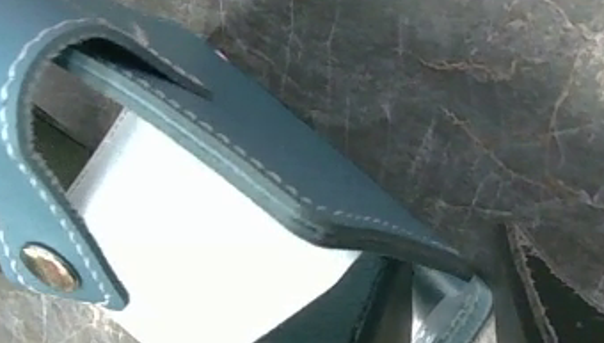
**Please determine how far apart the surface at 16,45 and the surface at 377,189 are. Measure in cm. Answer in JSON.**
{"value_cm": 7.9}

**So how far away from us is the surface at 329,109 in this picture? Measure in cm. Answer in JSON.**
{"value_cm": 17.9}

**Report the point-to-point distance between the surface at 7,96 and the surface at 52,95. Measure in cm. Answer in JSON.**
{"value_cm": 15.8}

